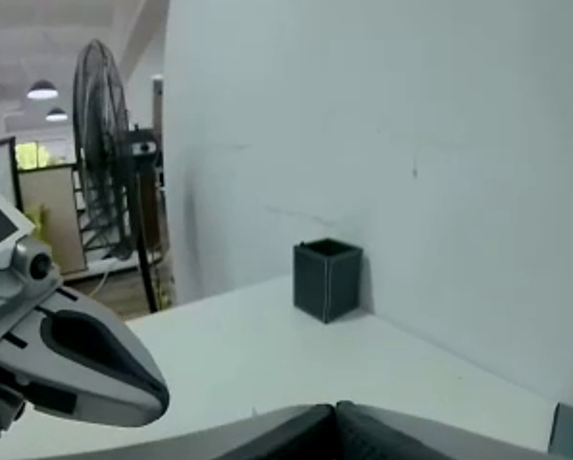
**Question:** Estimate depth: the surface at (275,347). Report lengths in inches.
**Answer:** 16.8 inches.

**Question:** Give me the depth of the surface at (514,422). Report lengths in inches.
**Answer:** 9.5 inches.

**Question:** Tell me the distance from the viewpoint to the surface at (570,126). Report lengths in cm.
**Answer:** 23.8 centimeters.

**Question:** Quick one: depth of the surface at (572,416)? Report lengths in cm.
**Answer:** 21.2 centimeters.

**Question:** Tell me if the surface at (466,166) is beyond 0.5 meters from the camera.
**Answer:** No.

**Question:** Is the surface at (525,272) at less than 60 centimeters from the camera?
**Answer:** Yes.

